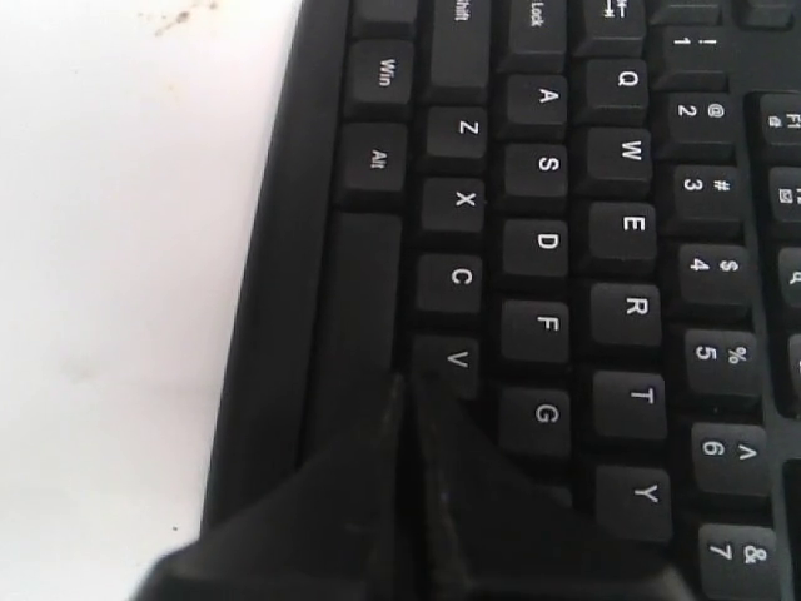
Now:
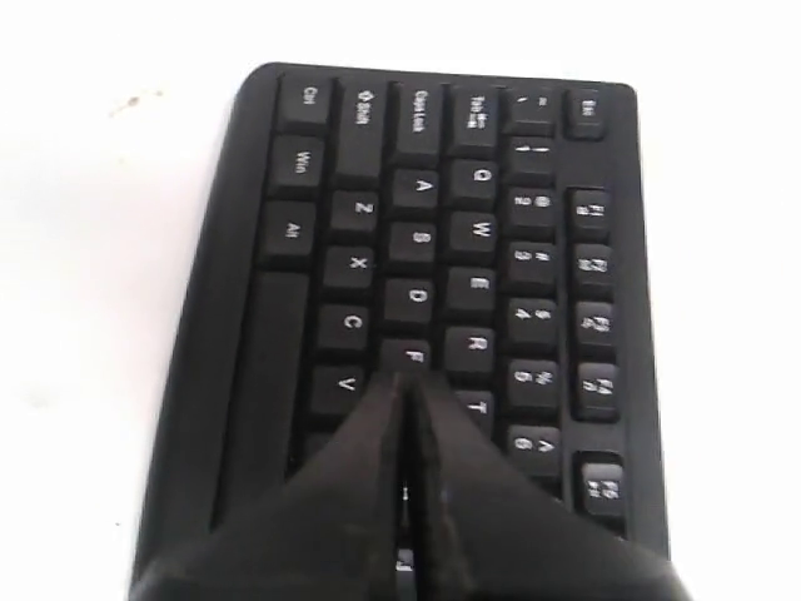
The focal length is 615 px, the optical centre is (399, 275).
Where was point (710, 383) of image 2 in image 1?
out of view
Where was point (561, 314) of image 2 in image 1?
[753, 265]
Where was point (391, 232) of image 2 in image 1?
[506, 158]
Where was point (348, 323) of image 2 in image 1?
[455, 278]
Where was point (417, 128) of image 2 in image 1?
[535, 21]
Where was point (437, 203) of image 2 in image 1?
[567, 118]
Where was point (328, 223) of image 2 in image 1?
[423, 149]
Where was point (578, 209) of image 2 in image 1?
[770, 120]
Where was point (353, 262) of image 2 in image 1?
[458, 198]
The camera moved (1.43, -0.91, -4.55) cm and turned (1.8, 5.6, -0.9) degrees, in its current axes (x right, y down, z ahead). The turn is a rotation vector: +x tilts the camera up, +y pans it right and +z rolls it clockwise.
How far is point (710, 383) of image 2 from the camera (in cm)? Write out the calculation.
Same point in image 1: out of view, so can't triangulate
Depth by eye ~ 20.2 cm
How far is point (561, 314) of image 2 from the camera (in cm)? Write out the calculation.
Same point in image 1: (753, 265)
Lens distortion: small
Corrected for the turn = (753, 265) rotated by (-1.8, -5.6, 0.9) degrees = (677, 289)
Parallax in x = 677 - 561 = 116 px
Pixels from centre = 677 - 399 = 278 px
Depth = (focal length * move right - pixels from centre * move ahead) / parallax = (615 * 1.43 - 278 * (-4.55)) / 116 = (879.45 - (-1264.9)) / 116 = 2144.35 / 116 = 18.5 cm
